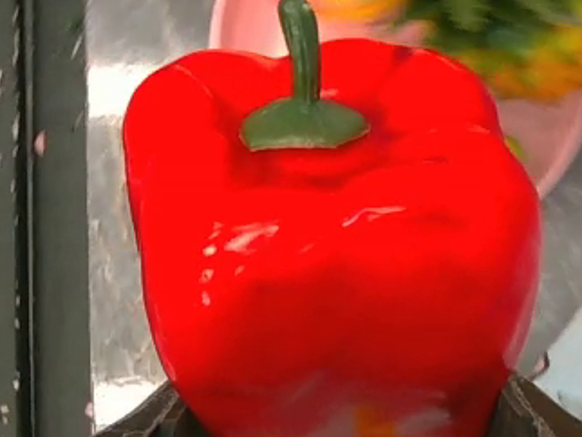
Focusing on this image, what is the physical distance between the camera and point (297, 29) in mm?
105

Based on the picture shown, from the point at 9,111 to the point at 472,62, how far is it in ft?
0.799

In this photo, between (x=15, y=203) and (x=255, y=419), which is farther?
(x=15, y=203)

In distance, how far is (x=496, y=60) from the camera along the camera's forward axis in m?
0.297

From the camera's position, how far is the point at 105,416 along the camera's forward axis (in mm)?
382

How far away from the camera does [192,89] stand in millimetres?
114

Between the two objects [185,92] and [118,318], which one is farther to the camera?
[118,318]

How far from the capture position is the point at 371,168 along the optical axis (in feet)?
0.339

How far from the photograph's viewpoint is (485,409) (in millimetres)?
125

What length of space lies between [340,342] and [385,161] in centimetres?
2.8

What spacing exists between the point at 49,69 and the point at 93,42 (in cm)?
3.0

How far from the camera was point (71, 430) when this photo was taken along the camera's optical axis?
385mm

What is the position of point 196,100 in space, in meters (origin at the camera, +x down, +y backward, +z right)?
(-0.018, -0.113, -0.014)

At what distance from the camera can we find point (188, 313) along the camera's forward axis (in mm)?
99

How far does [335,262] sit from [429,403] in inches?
1.48

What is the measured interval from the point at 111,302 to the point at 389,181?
0.311 metres

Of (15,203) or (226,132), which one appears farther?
(15,203)

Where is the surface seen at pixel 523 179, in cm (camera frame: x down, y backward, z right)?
(-0.6, -10.5, 3.5)

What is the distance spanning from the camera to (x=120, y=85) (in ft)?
1.298

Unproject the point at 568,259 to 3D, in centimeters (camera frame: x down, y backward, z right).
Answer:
(2.3, -38.7, 15.7)
